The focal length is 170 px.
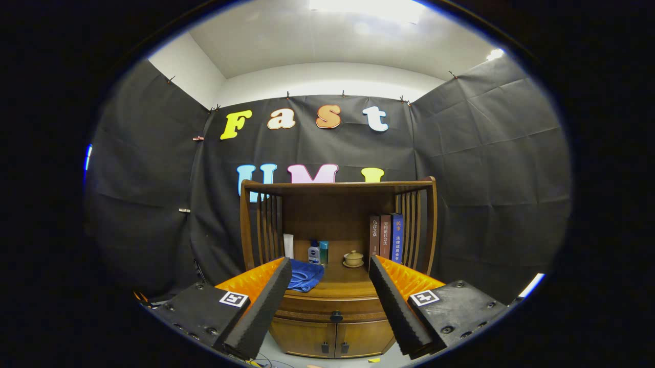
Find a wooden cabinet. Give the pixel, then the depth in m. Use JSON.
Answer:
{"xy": [335, 286], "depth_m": 0.473}

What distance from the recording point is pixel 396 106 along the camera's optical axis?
129.0 cm

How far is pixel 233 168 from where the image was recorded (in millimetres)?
1107

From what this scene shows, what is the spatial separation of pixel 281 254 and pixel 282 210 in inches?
9.57

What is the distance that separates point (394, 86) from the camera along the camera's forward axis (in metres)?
1.396

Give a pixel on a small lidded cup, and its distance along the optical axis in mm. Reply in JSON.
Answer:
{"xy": [353, 259], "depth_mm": 626}

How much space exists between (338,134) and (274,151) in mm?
499

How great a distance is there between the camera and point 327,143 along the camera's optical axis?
1183 millimetres

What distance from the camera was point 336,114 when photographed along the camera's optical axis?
49.06 inches

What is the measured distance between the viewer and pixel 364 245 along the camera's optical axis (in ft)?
2.406

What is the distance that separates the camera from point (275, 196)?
69.1cm

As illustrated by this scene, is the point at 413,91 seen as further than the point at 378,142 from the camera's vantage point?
Yes

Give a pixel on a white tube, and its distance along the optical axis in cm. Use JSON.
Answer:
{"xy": [287, 245], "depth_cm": 68.0}

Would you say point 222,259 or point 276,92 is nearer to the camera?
point 222,259

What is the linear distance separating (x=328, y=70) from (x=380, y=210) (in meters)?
1.872

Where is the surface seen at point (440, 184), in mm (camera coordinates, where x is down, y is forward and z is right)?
(-49, 968, 748)

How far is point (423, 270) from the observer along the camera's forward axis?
388 millimetres

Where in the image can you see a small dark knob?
(336, 316)

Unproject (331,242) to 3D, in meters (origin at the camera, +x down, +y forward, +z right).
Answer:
(0.275, 0.745, 0.000)

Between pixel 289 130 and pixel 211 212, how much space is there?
95.7 cm

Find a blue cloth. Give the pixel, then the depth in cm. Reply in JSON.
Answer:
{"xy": [304, 276], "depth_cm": 46.0}

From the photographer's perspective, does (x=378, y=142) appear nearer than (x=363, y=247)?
No
